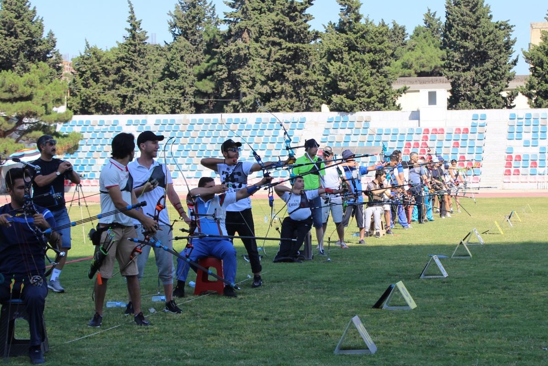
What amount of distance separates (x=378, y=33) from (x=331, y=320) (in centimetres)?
4661

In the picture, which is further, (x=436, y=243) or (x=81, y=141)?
(x=81, y=141)

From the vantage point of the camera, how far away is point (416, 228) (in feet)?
62.0

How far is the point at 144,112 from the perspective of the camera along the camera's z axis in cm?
5870

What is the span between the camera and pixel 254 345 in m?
6.81

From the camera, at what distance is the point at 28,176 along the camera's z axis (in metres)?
6.74

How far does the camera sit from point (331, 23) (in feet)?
184

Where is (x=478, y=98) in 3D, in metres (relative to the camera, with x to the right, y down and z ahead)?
(14.46, -5.97, 55.35)

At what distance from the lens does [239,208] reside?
390 inches

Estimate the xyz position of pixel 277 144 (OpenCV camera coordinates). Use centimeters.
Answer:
(19, -206, 4279)

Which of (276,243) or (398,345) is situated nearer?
(398,345)

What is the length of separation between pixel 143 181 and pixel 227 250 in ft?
5.66

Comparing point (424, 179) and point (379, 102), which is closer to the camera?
point (424, 179)

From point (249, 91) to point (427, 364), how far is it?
164ft

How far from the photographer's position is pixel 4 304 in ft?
21.3

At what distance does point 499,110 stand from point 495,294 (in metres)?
35.6

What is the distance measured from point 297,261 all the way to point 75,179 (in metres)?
4.39

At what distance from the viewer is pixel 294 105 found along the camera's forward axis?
5373cm

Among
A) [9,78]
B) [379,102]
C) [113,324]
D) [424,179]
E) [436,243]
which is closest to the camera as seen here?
[113,324]

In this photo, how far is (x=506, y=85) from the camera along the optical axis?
180ft

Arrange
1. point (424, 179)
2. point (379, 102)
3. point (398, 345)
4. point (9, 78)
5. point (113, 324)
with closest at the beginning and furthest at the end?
point (398, 345)
point (113, 324)
point (424, 179)
point (9, 78)
point (379, 102)

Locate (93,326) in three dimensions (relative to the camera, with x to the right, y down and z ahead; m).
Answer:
(-1.75, 1.39, 7.73)

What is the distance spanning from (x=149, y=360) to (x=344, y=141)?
3658cm
